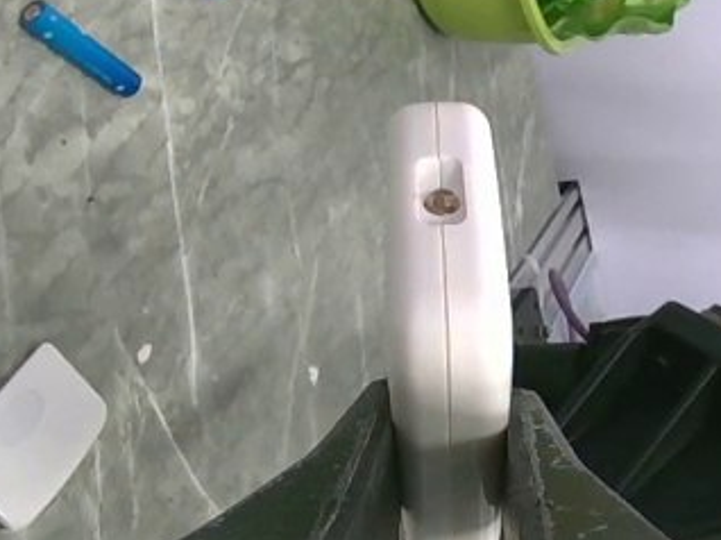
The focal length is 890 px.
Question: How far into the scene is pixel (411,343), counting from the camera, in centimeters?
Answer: Approx. 11.8 cm

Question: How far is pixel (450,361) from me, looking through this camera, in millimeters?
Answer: Approx. 116 mm

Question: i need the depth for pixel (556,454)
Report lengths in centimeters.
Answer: Approx. 10.7 cm

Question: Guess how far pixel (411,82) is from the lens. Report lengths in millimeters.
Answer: Approx. 533 mm

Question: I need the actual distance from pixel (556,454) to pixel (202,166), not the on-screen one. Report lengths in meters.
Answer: Approx. 0.278 m

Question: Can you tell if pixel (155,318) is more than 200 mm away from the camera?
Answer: Yes

